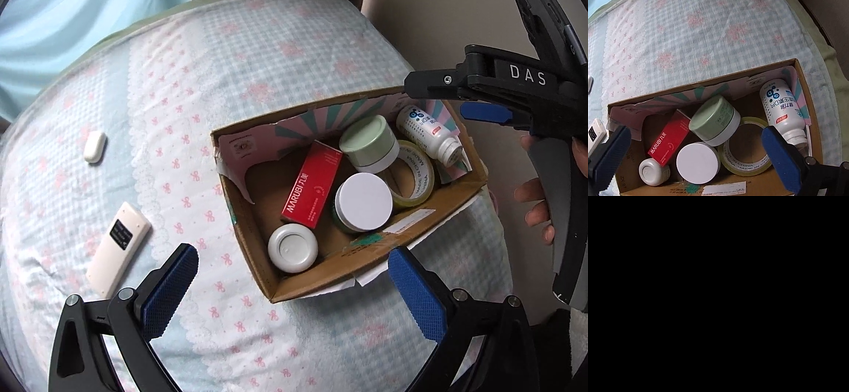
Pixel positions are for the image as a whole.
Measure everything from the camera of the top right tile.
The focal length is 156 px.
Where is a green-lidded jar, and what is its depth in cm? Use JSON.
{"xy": [715, 120], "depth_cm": 19.3}
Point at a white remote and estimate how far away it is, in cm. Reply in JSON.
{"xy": [592, 137], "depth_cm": 35.6}
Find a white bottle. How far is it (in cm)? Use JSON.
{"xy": [782, 107], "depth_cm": 17.1}
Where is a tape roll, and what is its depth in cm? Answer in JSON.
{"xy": [748, 153], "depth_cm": 23.8}
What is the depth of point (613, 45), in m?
0.442
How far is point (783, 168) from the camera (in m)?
0.071
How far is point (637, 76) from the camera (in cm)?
36.7
